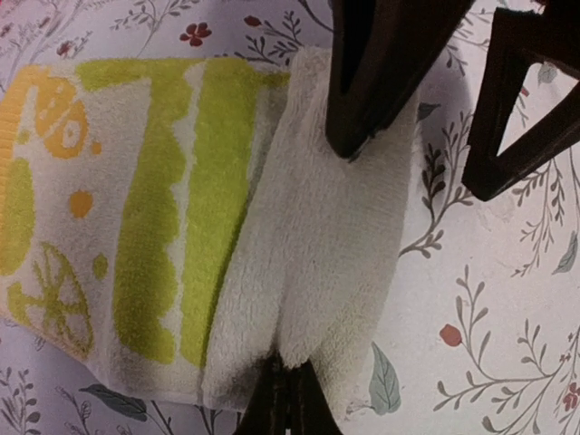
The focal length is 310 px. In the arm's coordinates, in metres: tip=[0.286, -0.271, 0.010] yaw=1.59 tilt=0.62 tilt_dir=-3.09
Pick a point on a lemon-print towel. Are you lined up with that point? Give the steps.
Lemon-print towel: pixel (131, 159)
Where the gripper would land if lowered vertically: (289, 360)
Error right in the image ≈ -0.057 m
Error up in the image ≈ 0.072 m
Image right, in the arm's axes = (cos(yaw), sin(yaw)) = (cos(1.59), sin(1.59)) = (-0.019, 1.000)
Image up, in the arm's axes = (-sin(yaw), cos(yaw)) = (-1.000, -0.019)
Move = error right × image right + error up × image up = -0.057 × (-0.019, 1.000) + 0.072 × (-1.000, -0.019) = (-0.071, -0.058) m
New position = tip + move = (0.286, -0.271) + (-0.071, -0.058) = (0.215, -0.329) m
Distance to move = √((-0.071)² + (-0.058)²) = 0.092 m
Lined up (within 0.02 m)? 0.092 ≥ 0.02, so no
